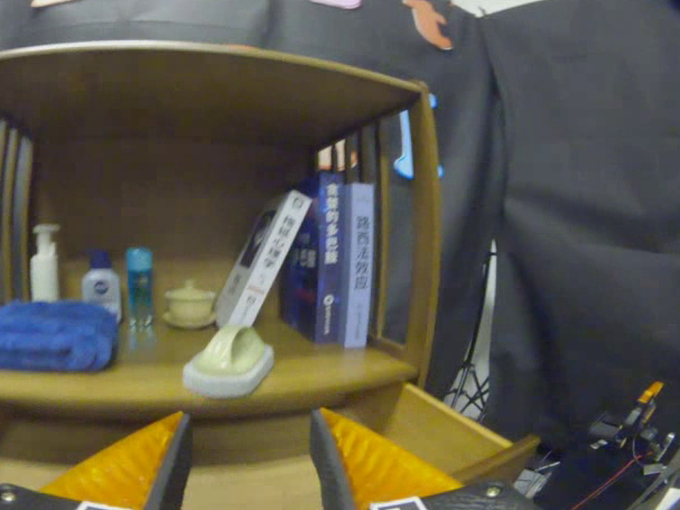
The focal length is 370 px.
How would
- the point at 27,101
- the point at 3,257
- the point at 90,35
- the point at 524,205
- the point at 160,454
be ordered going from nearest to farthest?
1. the point at 160,454
2. the point at 27,101
3. the point at 3,257
4. the point at 90,35
5. the point at 524,205

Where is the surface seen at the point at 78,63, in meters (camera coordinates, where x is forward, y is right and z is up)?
(0.262, -0.254, 0.243)

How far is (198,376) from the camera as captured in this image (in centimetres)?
29.4

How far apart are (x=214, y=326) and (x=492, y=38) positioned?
5.222 ft

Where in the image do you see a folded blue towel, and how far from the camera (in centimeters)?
[38, 333], 26.8 centimeters

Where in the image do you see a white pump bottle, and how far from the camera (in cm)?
(45, 265), 41.7 cm

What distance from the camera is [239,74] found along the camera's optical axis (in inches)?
14.32

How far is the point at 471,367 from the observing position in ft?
3.862

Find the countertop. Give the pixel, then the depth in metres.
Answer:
[90, 381], 0.278 metres

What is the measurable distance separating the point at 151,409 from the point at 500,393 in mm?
1165

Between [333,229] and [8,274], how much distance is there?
19.28 inches

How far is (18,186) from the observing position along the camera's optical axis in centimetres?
41.5

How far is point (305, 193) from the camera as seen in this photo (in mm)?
553

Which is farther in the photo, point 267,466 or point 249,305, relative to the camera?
point 249,305

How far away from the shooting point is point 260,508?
0.261m

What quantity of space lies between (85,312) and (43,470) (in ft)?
0.740

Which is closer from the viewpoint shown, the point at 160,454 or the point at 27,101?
the point at 160,454

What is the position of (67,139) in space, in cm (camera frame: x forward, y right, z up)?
(47.8, -45.3, 24.5)

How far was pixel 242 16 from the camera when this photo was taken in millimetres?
712

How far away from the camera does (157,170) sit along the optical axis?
571 millimetres

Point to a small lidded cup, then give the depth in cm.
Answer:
[189,305], 50.3 cm
